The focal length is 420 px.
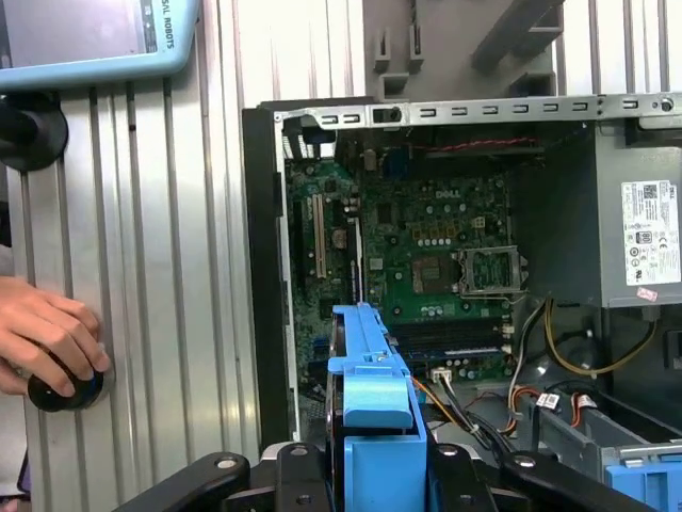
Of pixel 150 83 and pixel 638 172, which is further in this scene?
pixel 150 83

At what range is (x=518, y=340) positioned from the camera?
0.46 meters

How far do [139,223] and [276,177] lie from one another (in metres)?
0.24

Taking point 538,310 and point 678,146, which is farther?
point 538,310

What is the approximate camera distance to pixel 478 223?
0.44m

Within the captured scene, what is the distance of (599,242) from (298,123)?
0.786 feet

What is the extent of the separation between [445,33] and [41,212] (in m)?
0.48

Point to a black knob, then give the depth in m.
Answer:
[49,397], 0.403 m

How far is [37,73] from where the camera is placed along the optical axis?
0.42 metres

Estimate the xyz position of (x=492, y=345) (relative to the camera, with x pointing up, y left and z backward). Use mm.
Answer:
(-88, -162, -443)

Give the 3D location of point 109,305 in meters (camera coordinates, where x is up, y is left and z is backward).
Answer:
(-0.049, 0.251, -0.461)

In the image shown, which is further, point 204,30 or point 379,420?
point 204,30

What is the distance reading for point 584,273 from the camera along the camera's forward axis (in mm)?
334

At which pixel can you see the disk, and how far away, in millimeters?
[375, 421], 113 millimeters

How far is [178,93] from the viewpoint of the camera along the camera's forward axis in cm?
45.9

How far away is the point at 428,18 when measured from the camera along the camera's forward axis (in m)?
0.46

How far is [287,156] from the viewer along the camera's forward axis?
1.371ft

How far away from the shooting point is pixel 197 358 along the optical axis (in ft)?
1.52

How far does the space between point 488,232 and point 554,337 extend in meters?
0.14
